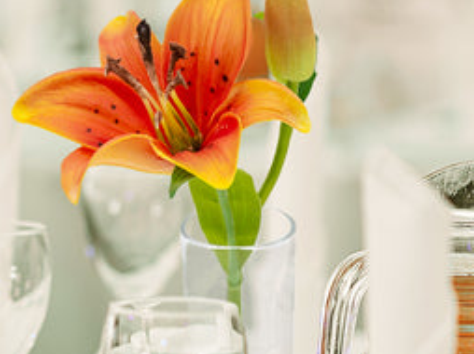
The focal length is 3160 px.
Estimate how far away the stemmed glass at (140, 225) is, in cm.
227.2
